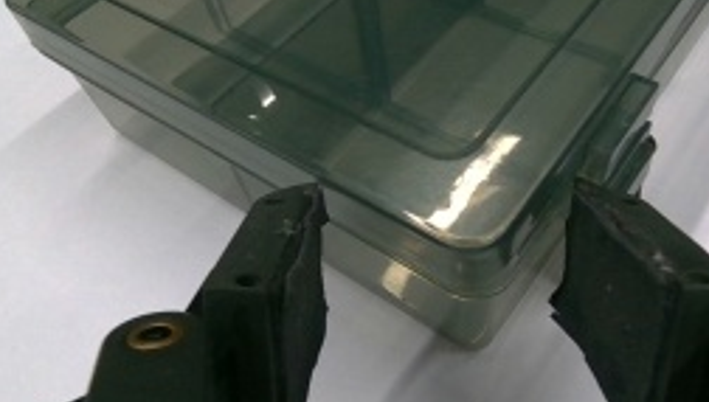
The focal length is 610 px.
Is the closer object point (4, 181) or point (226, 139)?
point (226, 139)

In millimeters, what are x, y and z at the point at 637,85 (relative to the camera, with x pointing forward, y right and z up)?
(101, 48, 20)

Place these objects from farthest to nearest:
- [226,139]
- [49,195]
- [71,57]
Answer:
[49,195]
[71,57]
[226,139]

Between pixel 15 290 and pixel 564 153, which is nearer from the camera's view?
pixel 564 153

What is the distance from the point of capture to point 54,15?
0.154 m

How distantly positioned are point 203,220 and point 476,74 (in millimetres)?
86

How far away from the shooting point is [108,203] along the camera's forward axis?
0.170 metres

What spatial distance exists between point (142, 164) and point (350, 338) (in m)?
0.083

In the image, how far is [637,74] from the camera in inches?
4.02

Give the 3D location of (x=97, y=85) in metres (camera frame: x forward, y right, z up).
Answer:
(0.150, -0.060, 0.027)

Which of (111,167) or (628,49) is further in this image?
(111,167)

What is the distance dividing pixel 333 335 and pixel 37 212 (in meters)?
0.093

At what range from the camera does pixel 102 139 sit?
186mm

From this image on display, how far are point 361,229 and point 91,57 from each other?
0.252 ft

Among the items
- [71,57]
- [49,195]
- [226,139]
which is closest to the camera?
[226,139]

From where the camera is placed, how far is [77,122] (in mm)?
192

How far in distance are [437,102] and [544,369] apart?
8.1cm

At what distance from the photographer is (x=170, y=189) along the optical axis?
16.9cm

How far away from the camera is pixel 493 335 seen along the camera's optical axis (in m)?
0.125

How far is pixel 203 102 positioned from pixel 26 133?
0.345 ft

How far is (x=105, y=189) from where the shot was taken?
173 mm

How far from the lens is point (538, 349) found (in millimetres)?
125

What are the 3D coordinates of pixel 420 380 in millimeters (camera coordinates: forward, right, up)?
(126, 14, -38)
